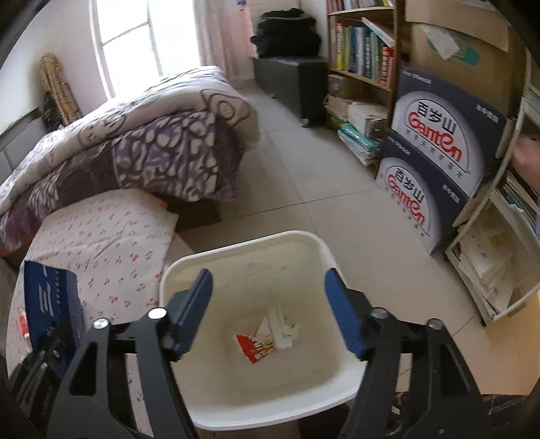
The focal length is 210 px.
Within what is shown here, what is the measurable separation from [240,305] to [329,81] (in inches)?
39.54

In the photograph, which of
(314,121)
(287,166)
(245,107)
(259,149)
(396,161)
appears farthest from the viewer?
(314,121)

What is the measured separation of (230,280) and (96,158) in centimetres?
47.1

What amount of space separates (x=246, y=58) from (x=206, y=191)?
213.0 cm

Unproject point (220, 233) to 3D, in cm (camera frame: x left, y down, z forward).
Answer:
(15.2, 3.8, 62.2)

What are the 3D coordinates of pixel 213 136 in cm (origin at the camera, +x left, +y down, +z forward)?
(13.3, -20.0, 44.9)

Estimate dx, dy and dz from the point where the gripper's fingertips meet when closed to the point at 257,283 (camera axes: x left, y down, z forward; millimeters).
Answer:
(22, 65, 199)

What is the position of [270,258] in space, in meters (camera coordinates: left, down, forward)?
(-0.001, 0.053, 0.293)

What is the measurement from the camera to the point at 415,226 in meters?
0.54

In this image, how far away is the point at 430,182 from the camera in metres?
0.44

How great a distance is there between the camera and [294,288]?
0.36 metres

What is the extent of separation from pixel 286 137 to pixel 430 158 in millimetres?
733

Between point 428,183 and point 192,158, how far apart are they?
609 millimetres

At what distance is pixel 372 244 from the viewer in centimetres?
54.8

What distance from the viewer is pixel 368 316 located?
0.231 ft

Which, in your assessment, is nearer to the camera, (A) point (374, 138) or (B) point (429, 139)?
(B) point (429, 139)

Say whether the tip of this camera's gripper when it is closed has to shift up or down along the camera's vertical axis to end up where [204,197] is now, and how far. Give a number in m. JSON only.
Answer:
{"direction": "up", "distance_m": 0.092}

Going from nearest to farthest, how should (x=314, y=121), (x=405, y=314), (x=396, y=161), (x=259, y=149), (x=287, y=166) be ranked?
(x=405, y=314) → (x=396, y=161) → (x=287, y=166) → (x=259, y=149) → (x=314, y=121)

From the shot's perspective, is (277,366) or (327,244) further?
(327,244)

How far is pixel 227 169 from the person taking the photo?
1.599 feet

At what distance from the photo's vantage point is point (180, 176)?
41.7cm

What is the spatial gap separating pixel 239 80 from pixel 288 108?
121.5 cm

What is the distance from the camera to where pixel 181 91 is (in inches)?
16.53

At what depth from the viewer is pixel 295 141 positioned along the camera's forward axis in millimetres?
967

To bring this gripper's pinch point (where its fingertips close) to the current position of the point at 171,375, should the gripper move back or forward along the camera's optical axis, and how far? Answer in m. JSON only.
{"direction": "back", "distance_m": 0.084}

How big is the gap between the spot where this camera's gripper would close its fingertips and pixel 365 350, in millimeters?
79

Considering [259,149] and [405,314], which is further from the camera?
[259,149]
